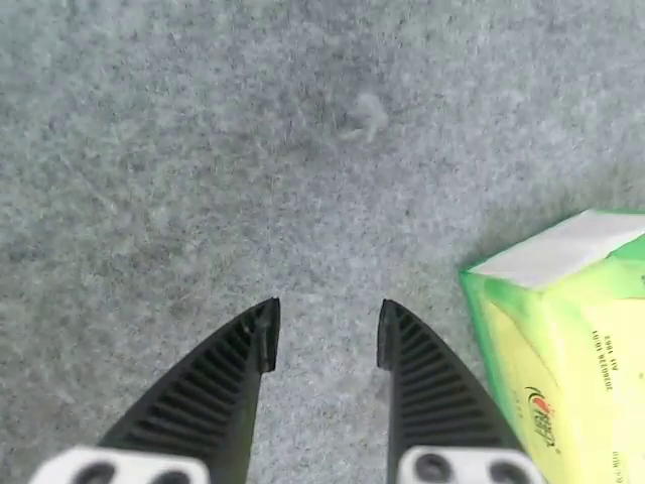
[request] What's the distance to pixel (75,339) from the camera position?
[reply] It's 18.9 centimeters away.
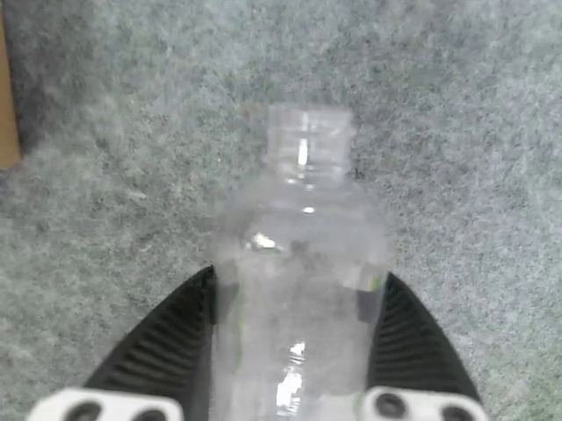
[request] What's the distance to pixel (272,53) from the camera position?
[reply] It's 14.7 centimeters away.
